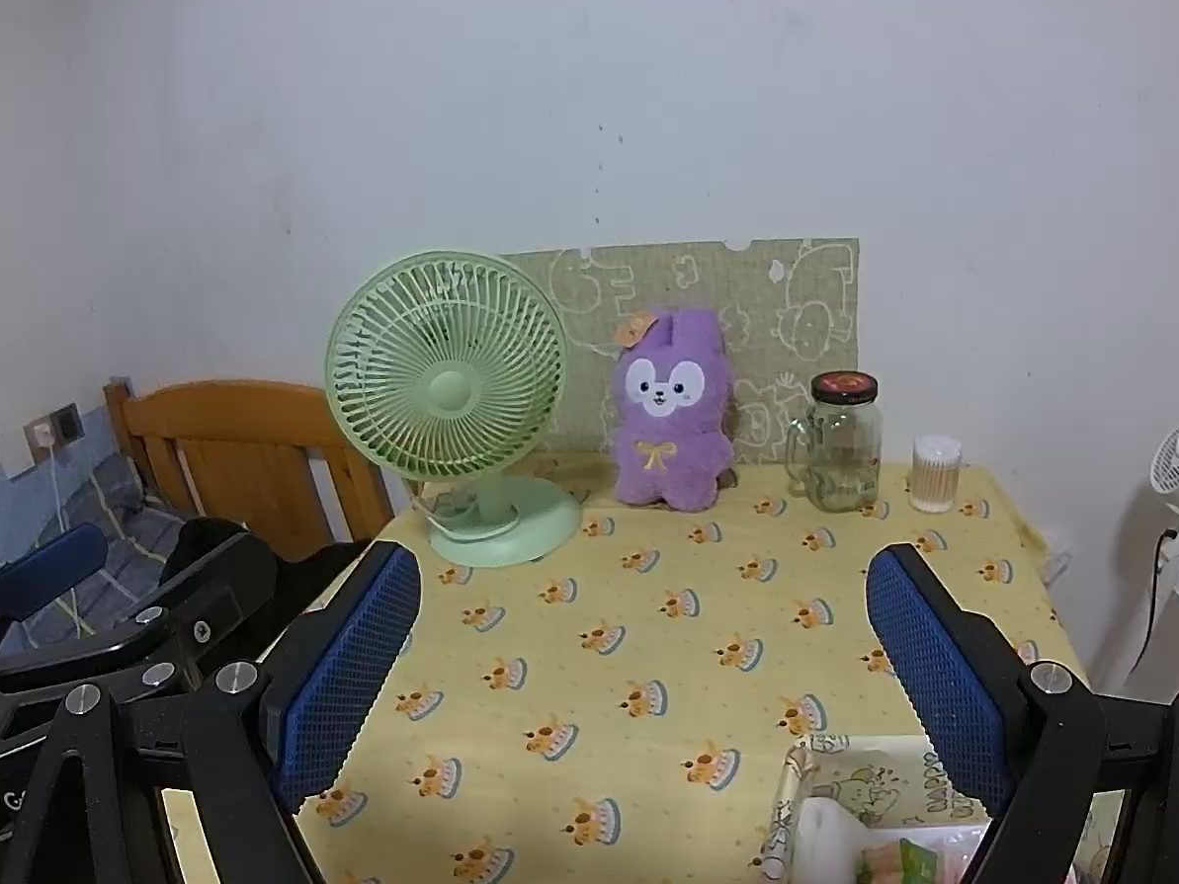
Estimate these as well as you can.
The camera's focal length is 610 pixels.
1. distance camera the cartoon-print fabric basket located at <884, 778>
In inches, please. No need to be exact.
10 inches
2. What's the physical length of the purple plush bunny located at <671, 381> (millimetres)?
226 millimetres
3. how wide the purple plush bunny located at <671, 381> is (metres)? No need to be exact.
0.12 metres
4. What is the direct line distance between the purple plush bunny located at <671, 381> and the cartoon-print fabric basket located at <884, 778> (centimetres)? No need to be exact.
47 centimetres
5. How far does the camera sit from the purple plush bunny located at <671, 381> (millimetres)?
665 millimetres
